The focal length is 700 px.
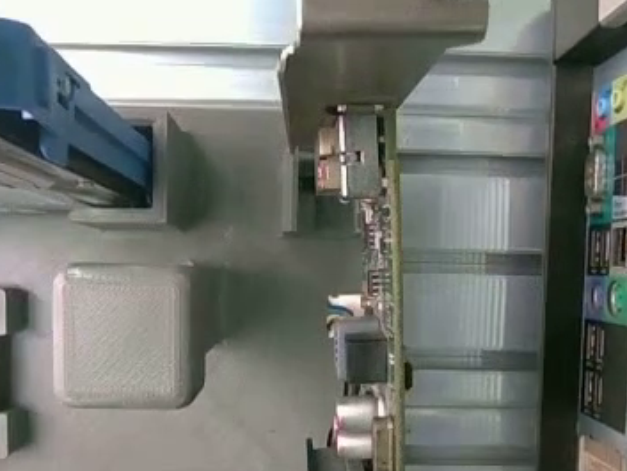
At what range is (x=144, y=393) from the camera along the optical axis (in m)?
0.137

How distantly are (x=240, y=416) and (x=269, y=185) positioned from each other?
9.3 cm

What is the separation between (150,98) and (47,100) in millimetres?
150

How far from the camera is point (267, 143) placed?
0.929ft

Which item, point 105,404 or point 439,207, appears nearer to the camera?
point 105,404

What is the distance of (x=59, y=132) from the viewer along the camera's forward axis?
15.5cm

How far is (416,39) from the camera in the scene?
9.6 centimetres

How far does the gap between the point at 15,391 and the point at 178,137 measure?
0.121 m

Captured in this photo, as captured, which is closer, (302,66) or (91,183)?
(302,66)

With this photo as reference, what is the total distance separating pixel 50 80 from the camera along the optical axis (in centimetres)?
14.3

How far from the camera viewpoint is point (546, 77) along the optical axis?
0.290 meters

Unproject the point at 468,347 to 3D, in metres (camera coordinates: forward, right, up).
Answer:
(0.284, 0.063, -0.046)

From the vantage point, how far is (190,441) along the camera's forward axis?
0.275m

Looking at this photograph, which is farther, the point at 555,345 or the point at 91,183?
the point at 555,345

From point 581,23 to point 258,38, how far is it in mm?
122

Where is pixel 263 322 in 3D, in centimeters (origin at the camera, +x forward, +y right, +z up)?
(27.7, -2.0, -3.5)

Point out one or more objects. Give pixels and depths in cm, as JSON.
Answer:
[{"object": "upright gpu", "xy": [372, 338], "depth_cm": 13.1}]

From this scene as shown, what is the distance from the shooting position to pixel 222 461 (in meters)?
0.275
